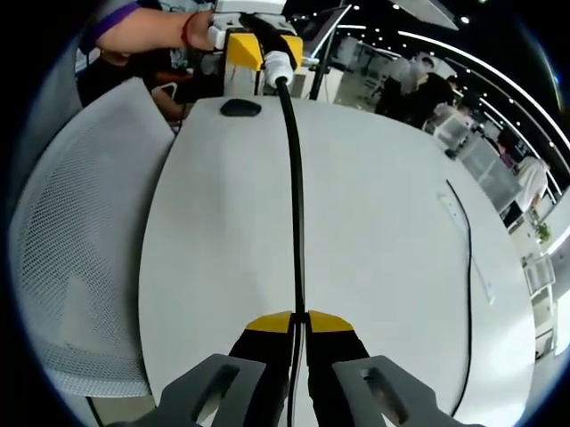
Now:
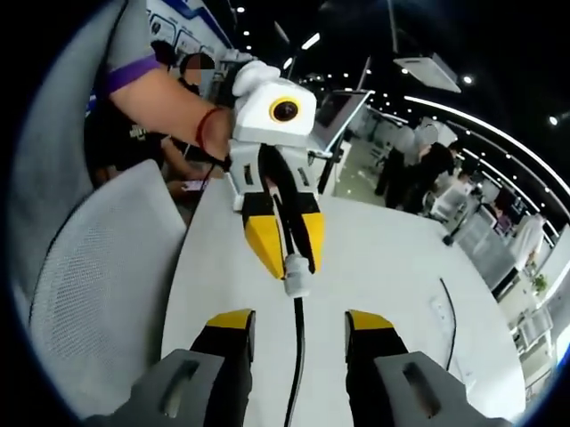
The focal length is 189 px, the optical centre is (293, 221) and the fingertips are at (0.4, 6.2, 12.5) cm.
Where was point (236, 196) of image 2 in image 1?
[218, 32]
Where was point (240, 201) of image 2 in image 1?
[223, 34]
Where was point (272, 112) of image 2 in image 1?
out of view
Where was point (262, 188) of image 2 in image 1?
[242, 26]
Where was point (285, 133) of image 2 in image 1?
[262, 3]
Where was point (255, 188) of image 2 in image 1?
[235, 26]
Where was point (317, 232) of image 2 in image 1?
[295, 43]
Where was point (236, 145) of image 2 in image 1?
[218, 15]
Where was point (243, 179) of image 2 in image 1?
[225, 24]
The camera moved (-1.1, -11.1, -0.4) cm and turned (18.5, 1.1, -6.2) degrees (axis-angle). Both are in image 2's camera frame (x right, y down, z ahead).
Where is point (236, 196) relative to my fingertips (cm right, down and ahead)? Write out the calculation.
Same point in image 1: (218, 32)
Lens distortion: too large to triangulate
Depth ≈ 14.6 cm
Right of the camera ≈ -4.6 cm
Down from the camera ≈ -2.1 cm
From the fingertips = (right, down, depth) - fingertips = (-4.6, -2.1, 14.6) - (0.4, 6.2, 12.5) = (-5.0, -8.3, 2.1) cm
Between the fingers? no
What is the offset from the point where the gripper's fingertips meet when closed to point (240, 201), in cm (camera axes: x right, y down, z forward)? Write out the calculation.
Same point in image 1: (223, 34)
Lens distortion: too large to triangulate
Depth ≈ 14.7 cm
Right of the camera = (x - centre x) · depth / focal length = (240 - 293) · 14.7 / 189 = -4.1 cm
Down from the camera = (y - centre y) · depth / focal length = (201 - 221) · 14.7 / 189 = -1.6 cm
From the fingertips = (right, down, depth) - fingertips = (-4.1, -1.6, 14.7) - (0.4, 6.2, 12.5) = (-4.5, -7.8, 2.2) cm
Between the fingers? no
